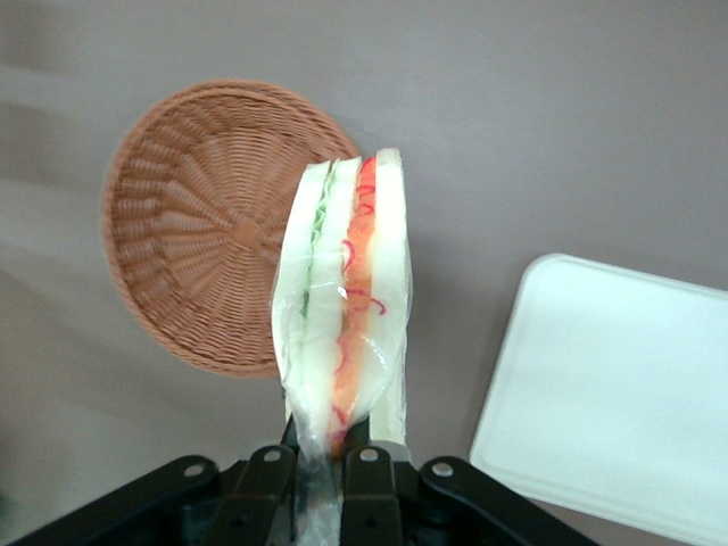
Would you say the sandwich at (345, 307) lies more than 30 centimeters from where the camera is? no
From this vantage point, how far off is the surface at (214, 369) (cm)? 46.2 centimeters
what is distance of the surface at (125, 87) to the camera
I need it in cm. 47.8 centimeters
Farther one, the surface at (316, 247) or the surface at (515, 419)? the surface at (515, 419)
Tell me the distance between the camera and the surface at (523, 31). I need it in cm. 41.3 centimeters
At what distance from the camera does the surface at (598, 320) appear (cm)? 44.8 centimeters
